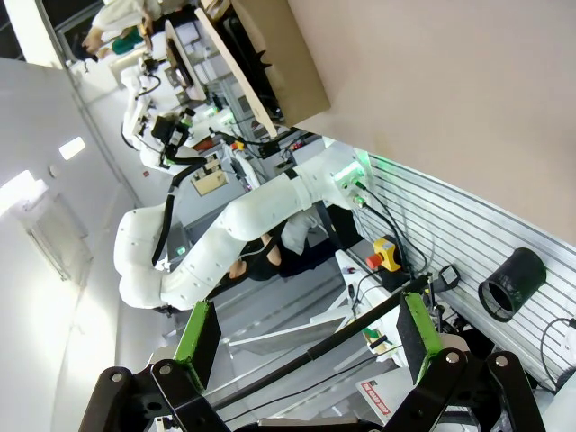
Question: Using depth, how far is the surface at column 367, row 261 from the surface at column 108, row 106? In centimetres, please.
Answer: approximately 579 cm

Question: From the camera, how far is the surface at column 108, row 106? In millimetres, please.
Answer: approximately 5015 mm

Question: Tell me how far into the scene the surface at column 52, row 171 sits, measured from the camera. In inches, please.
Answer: approximately 115 in

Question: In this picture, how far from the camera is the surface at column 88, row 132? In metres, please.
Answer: approximately 4.57 m

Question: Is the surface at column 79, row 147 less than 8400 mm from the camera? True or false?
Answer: true

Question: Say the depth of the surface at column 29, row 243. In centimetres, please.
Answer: approximately 201 cm

